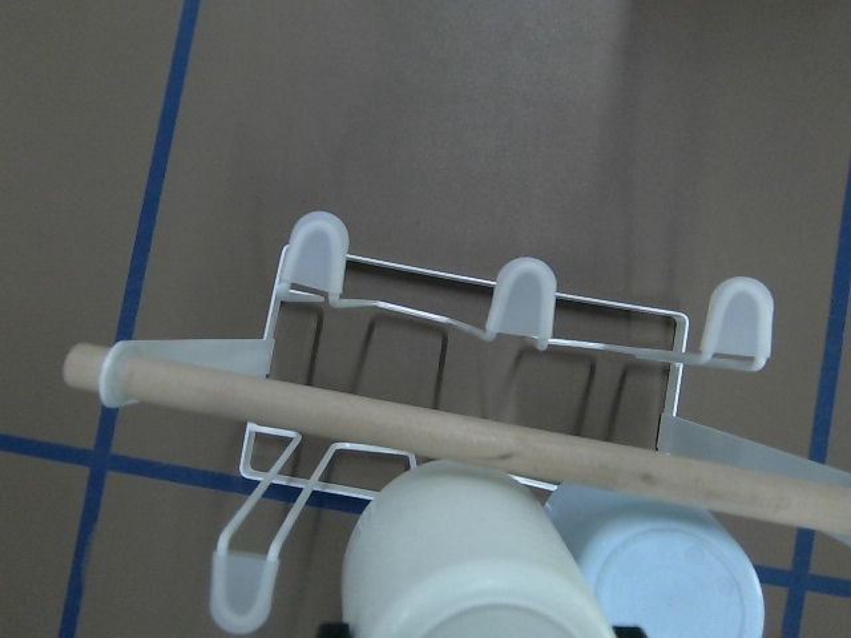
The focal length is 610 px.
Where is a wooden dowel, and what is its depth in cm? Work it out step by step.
Location: (400, 425)
Opposite edges: (485, 465), (493, 422)
Size in the image = √((493 - 485)² + (465 - 422)²) = 44 px
True size ≈ 1.2 cm
Distance from the camera = focal length · true size / size in the image = 610 · 1.2 / 44 = 16.6 cm
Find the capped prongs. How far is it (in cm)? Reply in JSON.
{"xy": [521, 294], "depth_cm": 19.5}
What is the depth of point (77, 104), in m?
0.362
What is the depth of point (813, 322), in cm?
34.8
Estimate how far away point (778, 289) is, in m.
0.349
